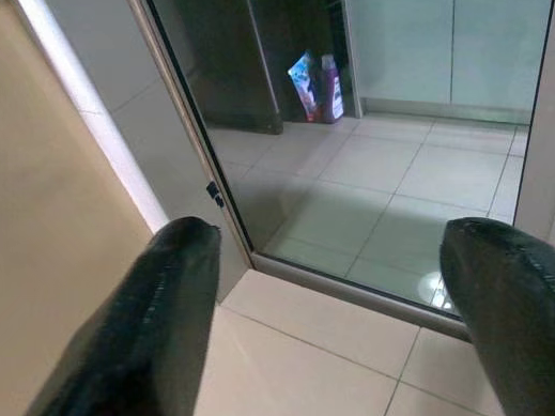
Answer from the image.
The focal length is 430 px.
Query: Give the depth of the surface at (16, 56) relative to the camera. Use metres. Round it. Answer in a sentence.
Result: By my estimate, the surface at (16, 56) is 0.69 m from the camera.
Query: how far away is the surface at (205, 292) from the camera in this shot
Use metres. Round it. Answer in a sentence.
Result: The range from the camera to the surface at (205, 292) is 0.09 m.
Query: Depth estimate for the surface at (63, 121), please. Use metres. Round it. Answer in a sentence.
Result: The depth of the surface at (63, 121) is 0.78 m.
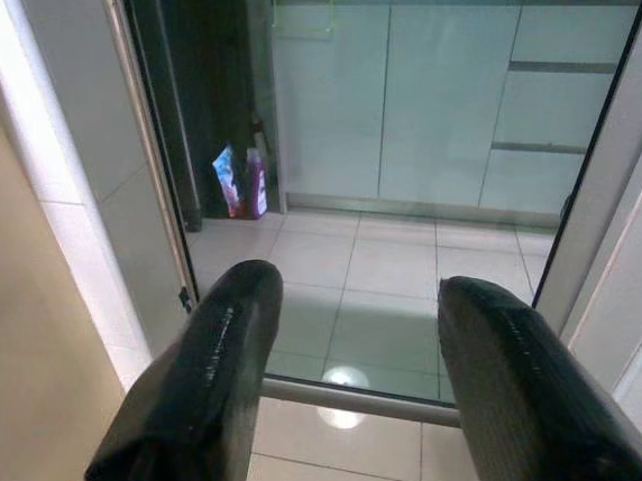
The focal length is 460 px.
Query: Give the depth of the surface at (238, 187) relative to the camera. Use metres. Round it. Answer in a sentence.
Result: By my estimate, the surface at (238, 187) is 1.42 m from the camera.
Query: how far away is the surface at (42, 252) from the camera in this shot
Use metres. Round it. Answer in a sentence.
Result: The range from the camera to the surface at (42, 252) is 0.62 m.
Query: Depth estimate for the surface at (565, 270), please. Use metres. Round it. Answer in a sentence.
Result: The depth of the surface at (565, 270) is 0.65 m.
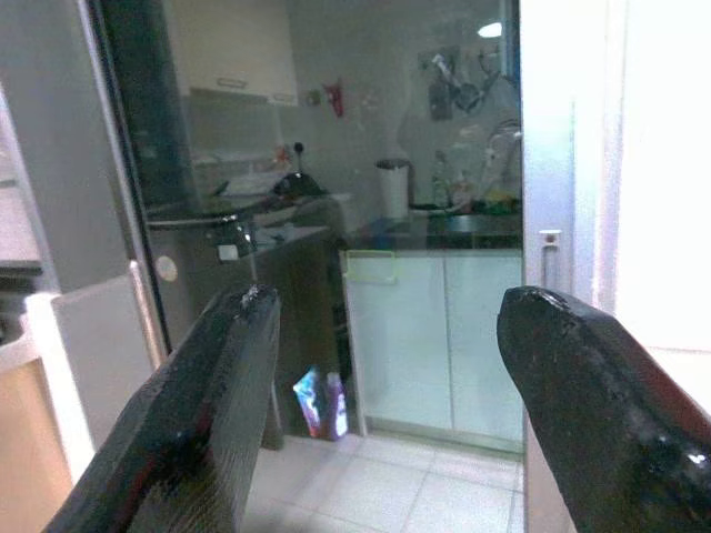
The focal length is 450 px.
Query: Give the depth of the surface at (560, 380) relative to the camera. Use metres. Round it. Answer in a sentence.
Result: By my estimate, the surface at (560, 380) is 0.08 m from the camera.
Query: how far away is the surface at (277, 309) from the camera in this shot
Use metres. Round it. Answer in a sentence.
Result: The range from the camera to the surface at (277, 309) is 0.10 m.
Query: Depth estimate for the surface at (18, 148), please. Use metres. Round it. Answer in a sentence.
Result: The depth of the surface at (18, 148) is 0.64 m.
